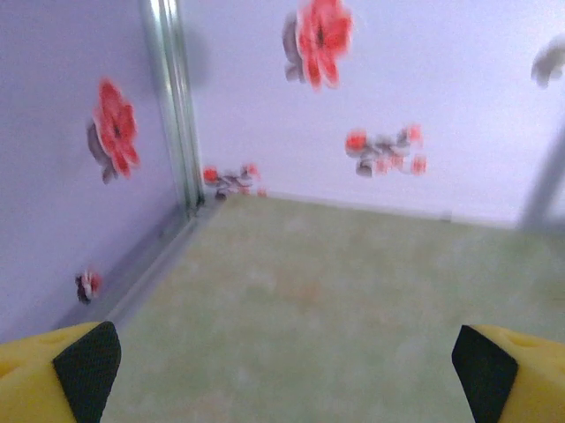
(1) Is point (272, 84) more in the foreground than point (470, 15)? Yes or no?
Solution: No.
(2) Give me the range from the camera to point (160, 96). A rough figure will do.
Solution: 19 inches.
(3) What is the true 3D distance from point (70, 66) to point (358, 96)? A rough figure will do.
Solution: 13 inches.
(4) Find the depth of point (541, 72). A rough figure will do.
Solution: 16 inches.
